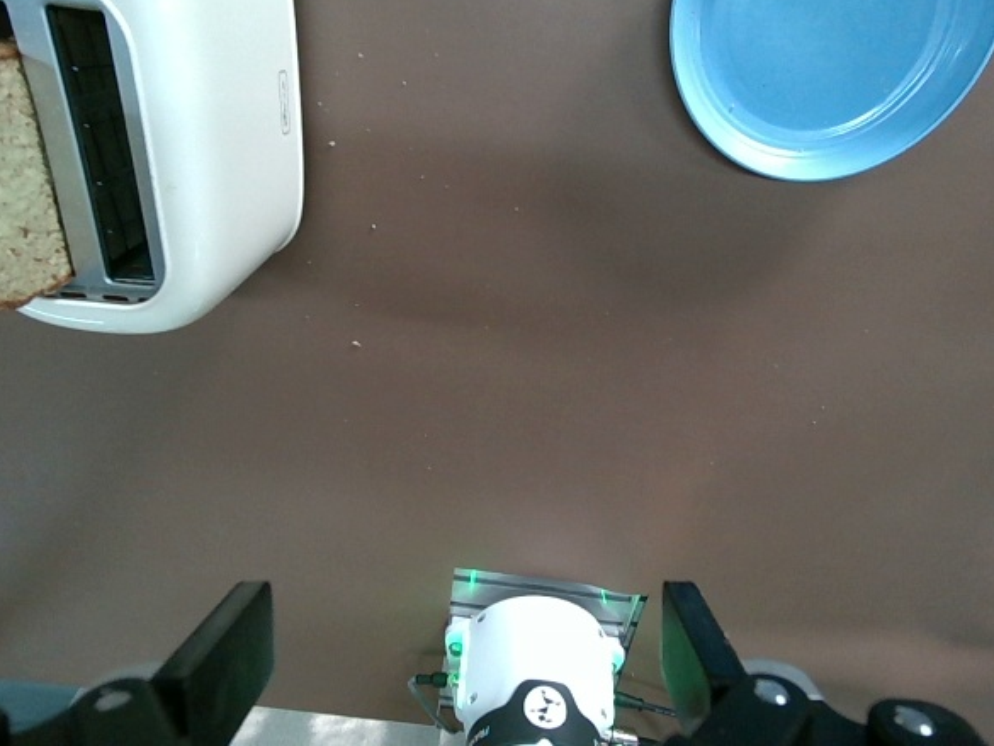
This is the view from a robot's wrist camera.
> If you guide a person facing the camera toward the toaster by clock directions, with 12 straight ahead, is it closer to 3 o'clock or 9 o'clock?
3 o'clock
> Which edge of the toaster, right or left as the camera sees it, should a person grab to hold it at the end farthest from the gripper?
left
> Which way should I slide the crop box to centre the blue plate at (830, 48), right or left?
right
> Laying a cloth over one half of the frame, left or right, which half leaves the blue plate at (830, 48) covered?
right
